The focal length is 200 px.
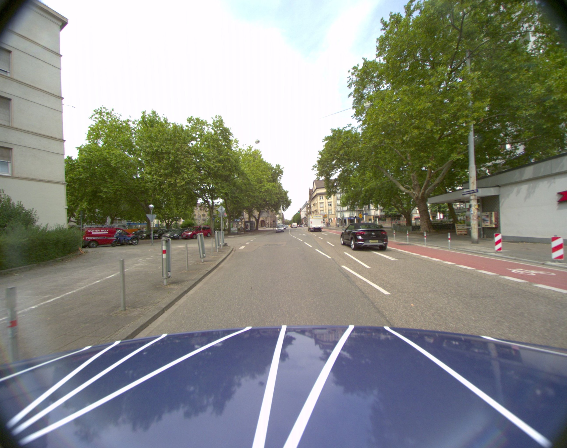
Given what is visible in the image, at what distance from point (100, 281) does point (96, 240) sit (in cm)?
1649

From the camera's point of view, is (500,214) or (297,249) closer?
(297,249)

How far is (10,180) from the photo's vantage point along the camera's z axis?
1193 centimetres

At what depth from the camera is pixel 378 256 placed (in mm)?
8537

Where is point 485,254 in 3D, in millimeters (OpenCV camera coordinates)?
(9030, 1266, 8939)

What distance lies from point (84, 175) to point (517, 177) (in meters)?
43.9

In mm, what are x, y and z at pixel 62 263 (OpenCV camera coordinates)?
(-9977, 1666, 8937)

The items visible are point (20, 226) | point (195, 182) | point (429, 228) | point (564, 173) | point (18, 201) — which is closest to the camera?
point (20, 226)

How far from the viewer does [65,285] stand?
568 cm

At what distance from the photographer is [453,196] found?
14.4 meters

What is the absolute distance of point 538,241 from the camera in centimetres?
1076

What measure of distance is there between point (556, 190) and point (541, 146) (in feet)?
14.2

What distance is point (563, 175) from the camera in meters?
9.56

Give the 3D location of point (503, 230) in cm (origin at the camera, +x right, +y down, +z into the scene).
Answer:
(1403, 28, 1276)

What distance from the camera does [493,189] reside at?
42.5 feet

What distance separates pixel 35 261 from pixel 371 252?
13924mm

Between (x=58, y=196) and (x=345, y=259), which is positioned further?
(x=58, y=196)

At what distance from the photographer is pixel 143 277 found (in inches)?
251

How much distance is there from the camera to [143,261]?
9432 millimetres

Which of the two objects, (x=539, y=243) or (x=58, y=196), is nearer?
(x=539, y=243)

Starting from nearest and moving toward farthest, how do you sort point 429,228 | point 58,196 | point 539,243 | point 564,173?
point 564,173
point 539,243
point 58,196
point 429,228

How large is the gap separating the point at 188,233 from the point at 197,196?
9.08m

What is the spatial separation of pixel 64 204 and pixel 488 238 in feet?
97.1
